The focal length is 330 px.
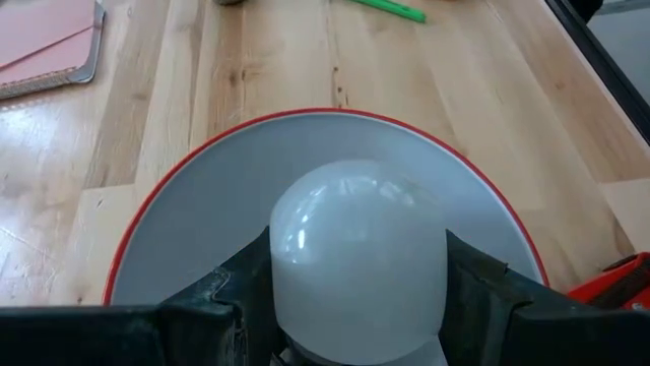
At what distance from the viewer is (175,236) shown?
0.113 meters

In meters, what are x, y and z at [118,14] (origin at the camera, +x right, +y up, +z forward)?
(-0.242, 0.198, 0.376)

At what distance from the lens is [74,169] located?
0.914ft

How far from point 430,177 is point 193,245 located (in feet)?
0.286

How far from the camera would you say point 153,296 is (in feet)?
0.341

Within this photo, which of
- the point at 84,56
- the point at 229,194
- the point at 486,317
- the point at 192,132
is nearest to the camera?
the point at 486,317

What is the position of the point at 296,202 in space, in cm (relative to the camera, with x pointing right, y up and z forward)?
(-0.8, -0.4, 8.8)

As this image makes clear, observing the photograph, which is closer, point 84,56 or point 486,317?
point 486,317

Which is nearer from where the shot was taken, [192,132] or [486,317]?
[486,317]

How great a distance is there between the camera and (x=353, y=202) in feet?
0.274

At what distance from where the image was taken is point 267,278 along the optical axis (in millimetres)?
70

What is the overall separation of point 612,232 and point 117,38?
0.486 meters

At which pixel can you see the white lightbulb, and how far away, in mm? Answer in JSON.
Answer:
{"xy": [355, 254], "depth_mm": 79}

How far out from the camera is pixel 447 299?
0.263 ft

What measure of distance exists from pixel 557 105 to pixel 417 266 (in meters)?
0.273

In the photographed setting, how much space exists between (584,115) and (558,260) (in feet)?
0.437

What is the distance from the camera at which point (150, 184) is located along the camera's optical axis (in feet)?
0.873

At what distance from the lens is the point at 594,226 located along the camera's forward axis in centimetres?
22.6
